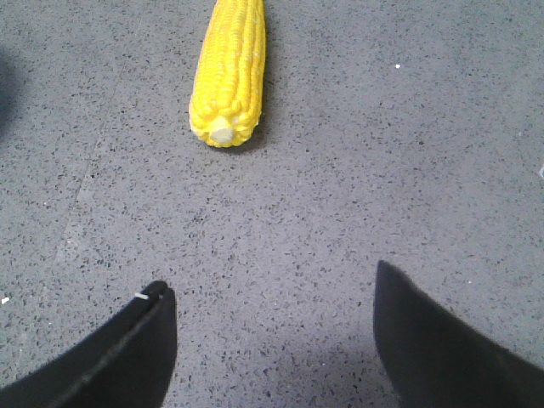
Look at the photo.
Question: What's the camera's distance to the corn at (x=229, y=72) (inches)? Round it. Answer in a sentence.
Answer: The picture puts the corn at (x=229, y=72) at a depth of 11 inches.

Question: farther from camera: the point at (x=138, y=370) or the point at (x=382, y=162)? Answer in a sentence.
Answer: Of the point at (x=138, y=370) and the point at (x=382, y=162), the more remote from the camera is the point at (x=382, y=162).

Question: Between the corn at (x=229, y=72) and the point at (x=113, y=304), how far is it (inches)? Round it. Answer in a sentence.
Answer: In the real scene, the point at (x=113, y=304) and the corn at (x=229, y=72) are separated by 6 inches, point to point.

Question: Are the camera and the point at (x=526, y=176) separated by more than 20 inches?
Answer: no

